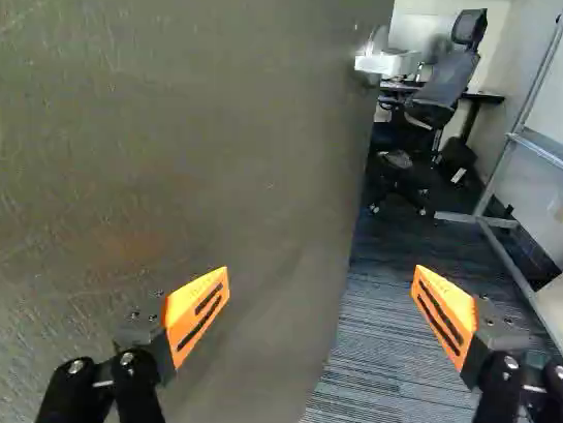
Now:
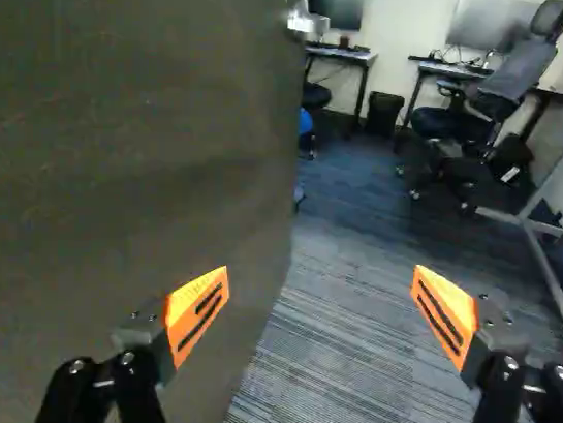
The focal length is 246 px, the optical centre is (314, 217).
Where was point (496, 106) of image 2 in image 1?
[433, 114]
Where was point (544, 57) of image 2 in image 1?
[469, 64]
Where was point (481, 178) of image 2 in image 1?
[433, 183]
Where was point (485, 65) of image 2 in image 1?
[417, 78]
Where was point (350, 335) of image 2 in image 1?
[327, 384]
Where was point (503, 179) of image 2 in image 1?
[453, 180]
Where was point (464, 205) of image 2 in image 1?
[422, 212]
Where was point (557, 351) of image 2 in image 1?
[541, 348]
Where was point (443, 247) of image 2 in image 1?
[410, 259]
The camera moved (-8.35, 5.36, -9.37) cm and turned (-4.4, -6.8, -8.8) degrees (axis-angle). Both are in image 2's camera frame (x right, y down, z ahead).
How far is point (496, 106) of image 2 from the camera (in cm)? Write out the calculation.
In image 1: (433, 114)
Lens distortion: small
Without the rotation = (433, 114) rotated by (4.4, 6.8, 8.8) degrees = (494, 107)
Parallax in x = 494 − 496 = -2 px, too small to triangulate
Depth by eye ≈ 150.9 cm
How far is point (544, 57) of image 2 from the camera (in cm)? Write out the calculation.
In image 1: (469, 64)
Lens distortion: too large to triangulate
Depth by eye ≈ 133.3 cm
